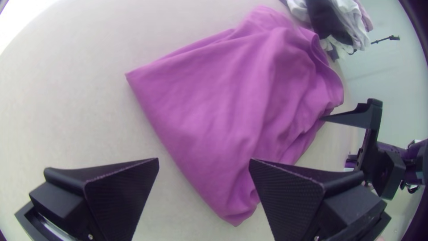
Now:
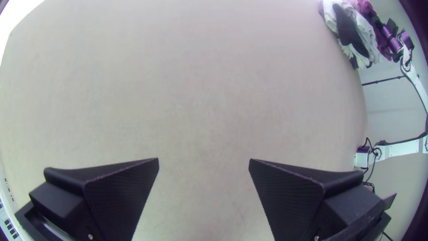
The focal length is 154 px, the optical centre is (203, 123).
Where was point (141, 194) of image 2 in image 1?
on the gripper
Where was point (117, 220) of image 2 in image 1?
on the gripper
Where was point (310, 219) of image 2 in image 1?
on the gripper
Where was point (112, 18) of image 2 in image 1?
out of view
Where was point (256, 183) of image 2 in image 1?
on the gripper
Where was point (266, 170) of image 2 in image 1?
on the gripper
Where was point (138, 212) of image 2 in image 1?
on the gripper
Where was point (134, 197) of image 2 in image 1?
on the gripper
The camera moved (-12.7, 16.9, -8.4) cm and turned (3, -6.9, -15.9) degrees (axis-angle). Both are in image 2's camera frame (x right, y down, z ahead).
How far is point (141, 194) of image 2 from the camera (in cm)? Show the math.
Match in image 1: it moves with the camera, so can't triangulate
Depth ≈ 8.1 cm
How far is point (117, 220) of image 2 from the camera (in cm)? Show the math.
Match in image 1: it moves with the camera, so can't triangulate
Depth ≈ 5.4 cm
